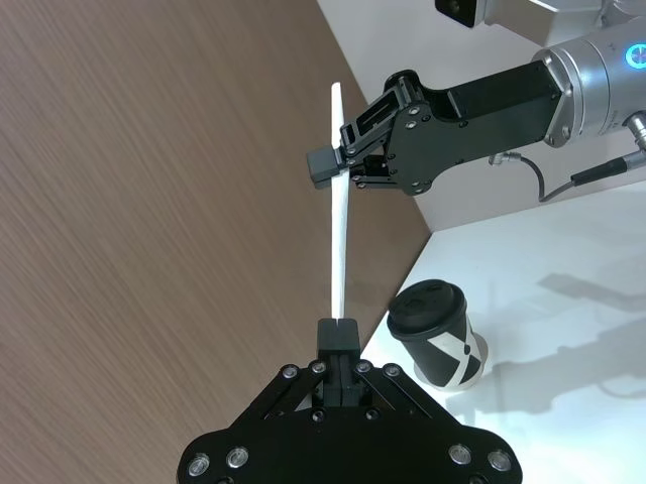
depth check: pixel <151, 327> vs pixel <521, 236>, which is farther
pixel <521, 236>

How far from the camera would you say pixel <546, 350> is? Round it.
42 cm

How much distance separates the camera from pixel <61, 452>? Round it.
30 cm

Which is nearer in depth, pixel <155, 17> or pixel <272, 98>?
pixel <155, 17>

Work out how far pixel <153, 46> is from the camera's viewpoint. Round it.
44 cm

